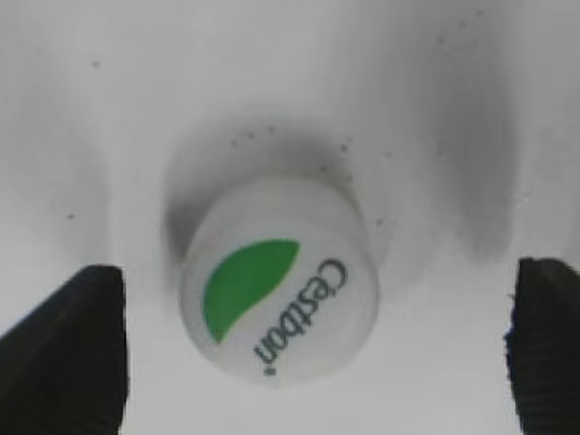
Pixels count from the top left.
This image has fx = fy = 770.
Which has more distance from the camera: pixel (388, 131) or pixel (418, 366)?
Pixel (418, 366).
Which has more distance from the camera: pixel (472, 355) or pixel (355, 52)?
Pixel (472, 355).
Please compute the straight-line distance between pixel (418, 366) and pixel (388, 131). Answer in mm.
45 mm.
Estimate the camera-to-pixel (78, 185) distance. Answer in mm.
123 mm.
